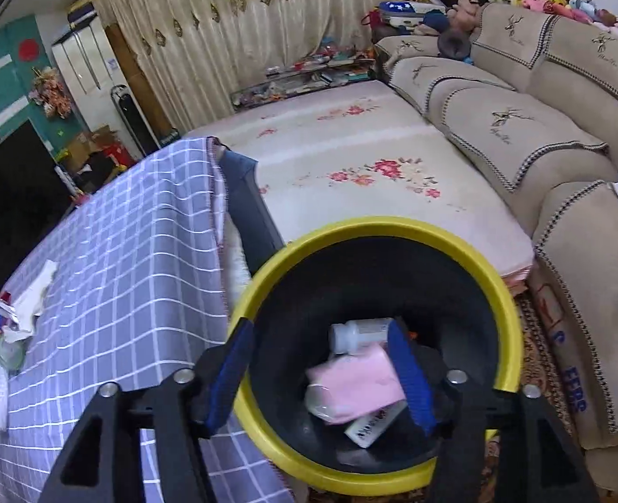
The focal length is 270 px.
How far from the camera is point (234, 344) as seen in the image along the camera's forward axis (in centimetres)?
9.3

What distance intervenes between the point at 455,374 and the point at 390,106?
1756 mm

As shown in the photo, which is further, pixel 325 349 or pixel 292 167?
pixel 292 167

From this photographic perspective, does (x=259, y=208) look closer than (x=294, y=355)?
No

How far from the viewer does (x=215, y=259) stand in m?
0.275

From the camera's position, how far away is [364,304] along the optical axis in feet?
1.001

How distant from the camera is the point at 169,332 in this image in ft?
0.578

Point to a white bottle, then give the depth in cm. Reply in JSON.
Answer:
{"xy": [359, 333], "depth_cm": 31.5}

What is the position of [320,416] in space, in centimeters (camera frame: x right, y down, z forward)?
(1.1, 18.0, 25.9)

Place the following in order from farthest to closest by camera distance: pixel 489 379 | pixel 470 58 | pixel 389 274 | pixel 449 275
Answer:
pixel 470 58
pixel 389 274
pixel 449 275
pixel 489 379

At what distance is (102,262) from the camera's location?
249 mm

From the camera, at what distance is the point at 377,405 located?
244mm

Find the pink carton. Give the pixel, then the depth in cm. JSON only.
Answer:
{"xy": [357, 383], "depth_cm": 26.3}

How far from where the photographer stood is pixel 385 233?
0.248 meters

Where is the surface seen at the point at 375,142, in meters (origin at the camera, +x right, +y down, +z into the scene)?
(0.320, -0.532, 1.223)

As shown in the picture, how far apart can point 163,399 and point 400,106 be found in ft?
5.890

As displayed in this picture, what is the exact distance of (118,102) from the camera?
1.542 meters

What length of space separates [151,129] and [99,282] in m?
2.457

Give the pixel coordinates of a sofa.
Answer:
(543,152)

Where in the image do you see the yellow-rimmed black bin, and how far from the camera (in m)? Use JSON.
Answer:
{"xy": [366, 225], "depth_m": 0.249}

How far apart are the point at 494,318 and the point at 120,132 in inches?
104.95
